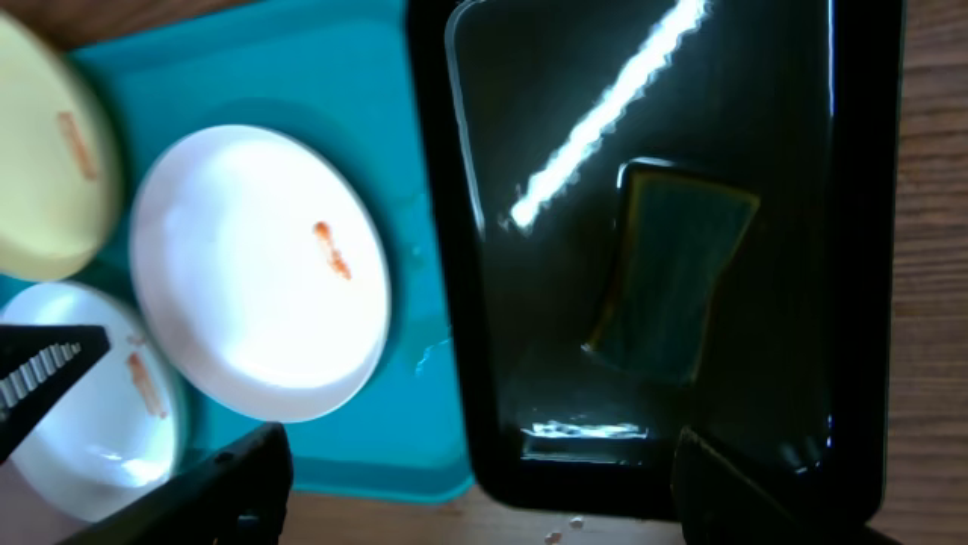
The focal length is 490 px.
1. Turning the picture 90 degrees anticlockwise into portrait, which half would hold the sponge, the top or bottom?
Top.
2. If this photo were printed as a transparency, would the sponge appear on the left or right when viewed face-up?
Right.
